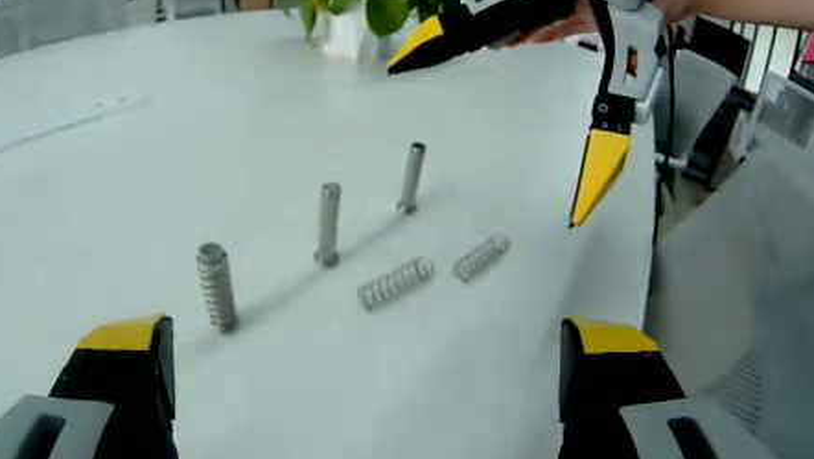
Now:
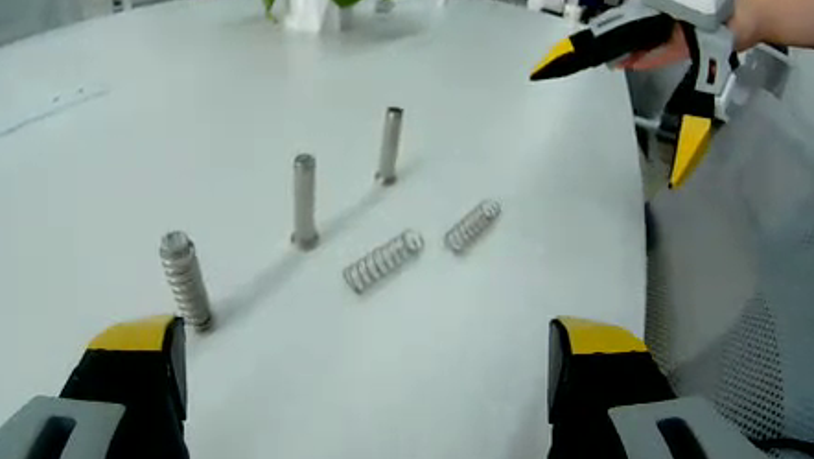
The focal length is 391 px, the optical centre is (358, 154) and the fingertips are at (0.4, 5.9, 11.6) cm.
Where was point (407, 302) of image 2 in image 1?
[417, 322]
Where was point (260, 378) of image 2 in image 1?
[273, 381]
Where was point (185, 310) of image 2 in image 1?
[211, 314]
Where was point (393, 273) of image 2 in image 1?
[403, 295]
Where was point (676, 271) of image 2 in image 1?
[673, 320]
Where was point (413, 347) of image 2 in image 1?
[415, 363]
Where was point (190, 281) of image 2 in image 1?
[220, 288]
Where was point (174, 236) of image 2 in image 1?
[210, 247]
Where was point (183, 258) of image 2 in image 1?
[216, 267]
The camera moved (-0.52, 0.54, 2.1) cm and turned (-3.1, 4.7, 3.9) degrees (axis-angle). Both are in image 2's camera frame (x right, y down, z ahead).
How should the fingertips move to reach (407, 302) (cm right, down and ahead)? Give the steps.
In image 1: (417, 322)
Lens distortion: too large to triangulate
Depth by eye ~ 19.6 cm
Right of the camera ~ 2.6 cm
Down from the camera ~ 7.8 cm
From the fingertips = (right, down, depth) - fingertips = (2.6, 7.8, 19.6) - (0.4, 5.9, 11.6) = (2.2, 1.9, 8.0) cm
Between the fingers? no
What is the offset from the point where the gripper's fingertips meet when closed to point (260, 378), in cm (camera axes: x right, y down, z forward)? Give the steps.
In image 1: (273, 381)
Lens distortion: too large to triangulate
Depth by eye ~ 14.9 cm
Right of the camera ~ -4.4 cm
Down from the camera ~ 9.9 cm
From the fingertips = (right, down, depth) - fingertips = (-4.4, 9.9, 14.9) - (0.4, 5.9, 11.6) = (-4.8, 4.0, 3.3) cm
Between the fingers? no
